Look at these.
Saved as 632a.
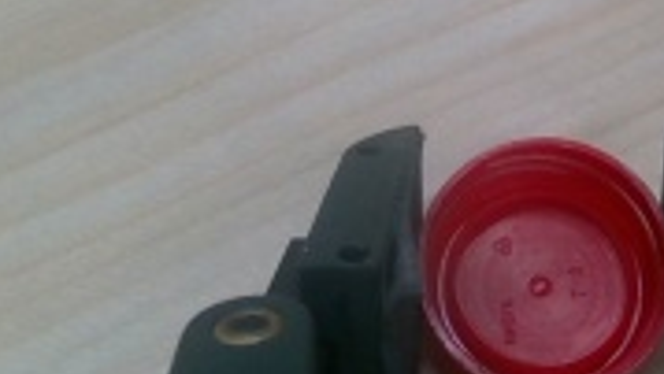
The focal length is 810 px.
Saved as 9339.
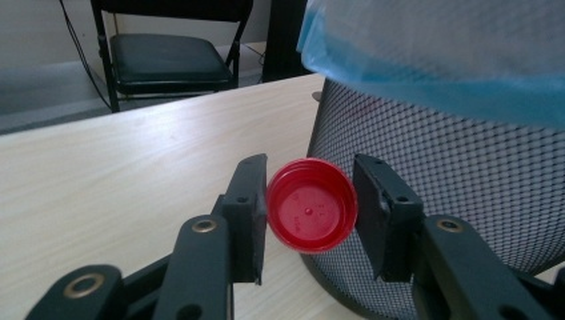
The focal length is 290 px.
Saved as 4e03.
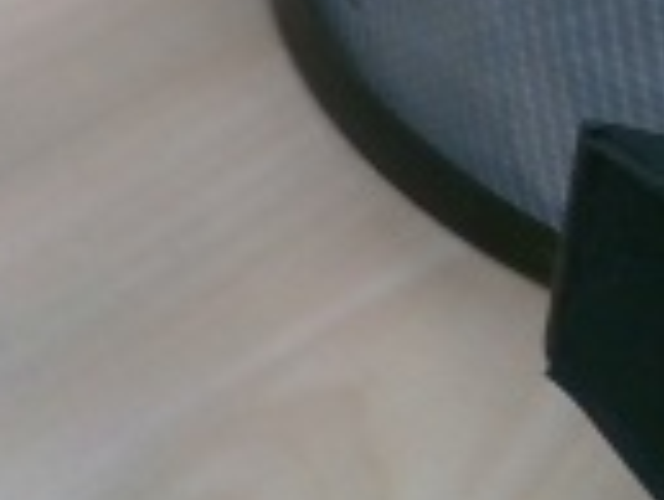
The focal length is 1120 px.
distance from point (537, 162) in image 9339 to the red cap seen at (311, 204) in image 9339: 10.7 cm
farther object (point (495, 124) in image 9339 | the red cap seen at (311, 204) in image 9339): point (495, 124) in image 9339
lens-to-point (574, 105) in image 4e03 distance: 20.4 cm
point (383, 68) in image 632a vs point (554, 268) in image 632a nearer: point (554, 268) in image 632a
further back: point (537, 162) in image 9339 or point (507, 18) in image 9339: point (537, 162) in image 9339
